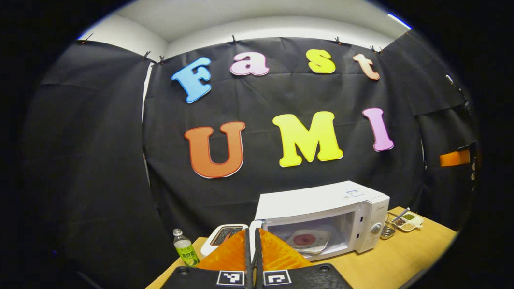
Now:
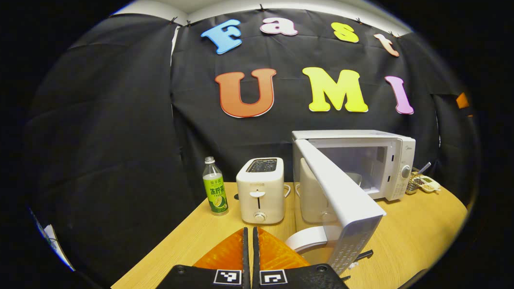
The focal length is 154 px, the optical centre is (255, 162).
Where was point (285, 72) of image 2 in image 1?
[254, 124]
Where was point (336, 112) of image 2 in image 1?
[309, 164]
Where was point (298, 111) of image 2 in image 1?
[269, 168]
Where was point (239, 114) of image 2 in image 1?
[210, 174]
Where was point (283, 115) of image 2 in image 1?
[254, 172]
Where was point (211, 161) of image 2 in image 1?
[179, 233]
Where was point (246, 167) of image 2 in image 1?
[213, 235]
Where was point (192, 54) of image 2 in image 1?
[163, 102]
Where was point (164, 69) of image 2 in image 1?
[136, 118]
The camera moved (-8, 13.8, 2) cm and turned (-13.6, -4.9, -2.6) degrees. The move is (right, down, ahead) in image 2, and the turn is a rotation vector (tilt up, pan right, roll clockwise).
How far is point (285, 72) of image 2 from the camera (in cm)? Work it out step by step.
Same point in image 1: (254, 124)
Lens distortion: too large to triangulate
Depth by eye ≈ 63.6 cm
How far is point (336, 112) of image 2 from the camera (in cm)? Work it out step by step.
Same point in image 1: (309, 164)
Lens distortion: too large to triangulate
Depth by eye ≈ 66.0 cm
